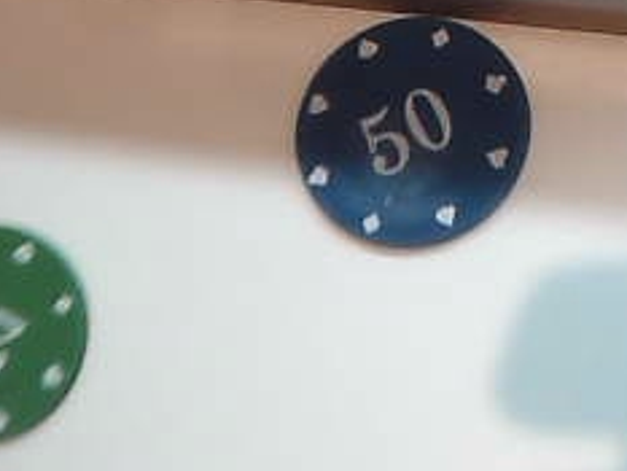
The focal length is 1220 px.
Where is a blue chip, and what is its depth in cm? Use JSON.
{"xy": [413, 127], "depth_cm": 19.6}
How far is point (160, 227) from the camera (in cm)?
20.6
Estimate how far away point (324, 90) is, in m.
0.201
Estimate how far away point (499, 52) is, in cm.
19.5
